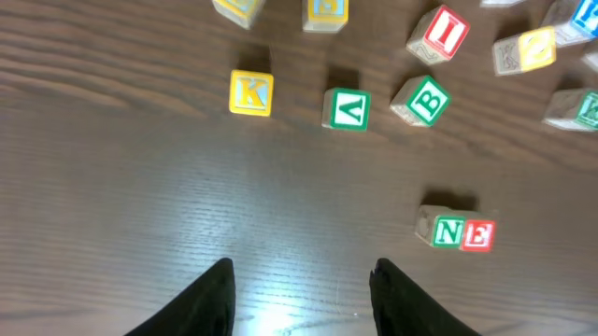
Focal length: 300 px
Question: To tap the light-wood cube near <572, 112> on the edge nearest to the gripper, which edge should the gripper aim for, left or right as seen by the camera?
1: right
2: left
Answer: 2

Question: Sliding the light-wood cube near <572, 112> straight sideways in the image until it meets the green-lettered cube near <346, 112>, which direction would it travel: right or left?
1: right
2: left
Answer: 2

